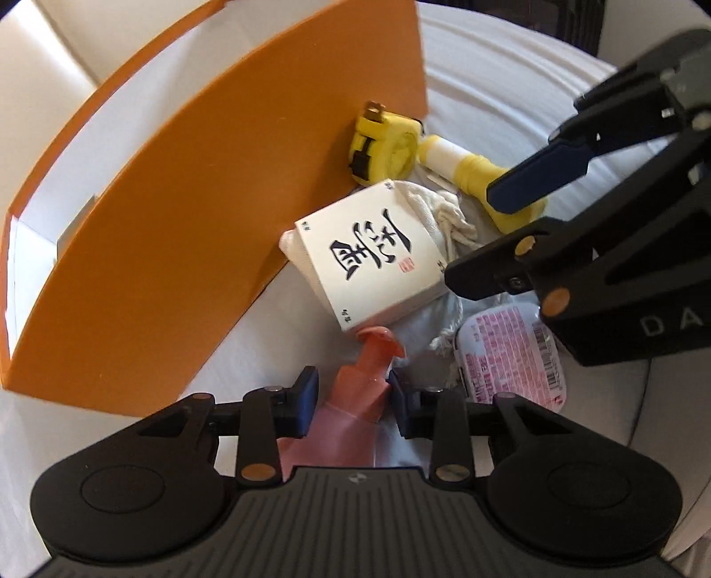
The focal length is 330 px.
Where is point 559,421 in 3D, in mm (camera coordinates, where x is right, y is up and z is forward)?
(54, -33, 72)

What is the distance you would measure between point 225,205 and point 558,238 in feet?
0.418

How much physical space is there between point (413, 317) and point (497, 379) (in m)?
0.052

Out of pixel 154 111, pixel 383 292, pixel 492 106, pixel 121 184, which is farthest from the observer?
pixel 154 111

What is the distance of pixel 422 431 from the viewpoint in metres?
0.102

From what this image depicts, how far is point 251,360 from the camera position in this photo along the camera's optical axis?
0.173 meters

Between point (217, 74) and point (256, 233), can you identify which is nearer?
point (256, 233)

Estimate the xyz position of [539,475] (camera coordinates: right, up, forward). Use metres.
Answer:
(0.037, -0.036, 0.053)

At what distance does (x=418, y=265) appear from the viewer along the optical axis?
0.465 ft

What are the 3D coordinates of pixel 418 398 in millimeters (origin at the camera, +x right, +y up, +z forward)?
(20, -33, 106)

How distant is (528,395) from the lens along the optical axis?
11.8 cm

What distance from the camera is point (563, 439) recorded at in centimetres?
6.2

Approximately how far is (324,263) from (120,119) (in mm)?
249

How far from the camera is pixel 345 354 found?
162mm

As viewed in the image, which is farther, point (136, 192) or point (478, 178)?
point (478, 178)

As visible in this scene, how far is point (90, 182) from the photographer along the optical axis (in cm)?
21.7

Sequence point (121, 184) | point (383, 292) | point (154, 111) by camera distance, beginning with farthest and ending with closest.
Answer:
point (154, 111) → point (383, 292) → point (121, 184)

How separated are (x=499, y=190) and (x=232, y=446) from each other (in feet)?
0.602

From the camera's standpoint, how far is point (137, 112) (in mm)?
216

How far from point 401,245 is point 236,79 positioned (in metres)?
0.099

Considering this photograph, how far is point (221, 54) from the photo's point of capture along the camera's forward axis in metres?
0.238

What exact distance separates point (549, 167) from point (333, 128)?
105 millimetres

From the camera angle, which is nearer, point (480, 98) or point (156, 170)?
point (156, 170)
